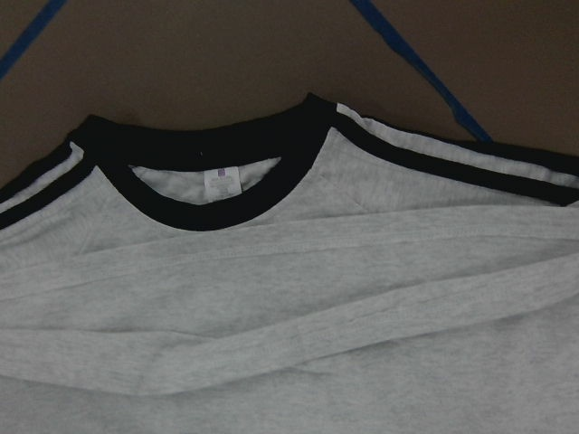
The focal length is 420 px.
Kindly provide the distance between the spot at pixel (93, 246) and the spot at pixel (1, 312).
[a] 16.5 centimeters [b] 10.5 centimeters [c] 4.2 centimeters [d] 6.6 centimeters
d
i need the depth for the spot at pixel (54, 321)
[a] 49.4 centimeters [b] 11.4 centimeters [c] 5.5 centimeters [d] 23.7 centimeters
d
Tell me how far into the scene the spot at pixel (1, 286) sits, measured from the camera.
[a] 36.7 centimeters [b] 24.1 centimeters [c] 56.1 centimeters
b
What's the z-distance of the spot at pixel (1, 312) from the camera?
[a] 11.7 centimeters [b] 16.7 centimeters [c] 24.0 centimeters
c
depth from camera for the spot at pixel (93, 246)
[a] 16.3 centimeters [b] 23.8 centimeters
b
What is the true 3D distance from the spot at pixel (66, 322) to the spot at pixel (54, 321)? In cm, please.
0.7 centimeters
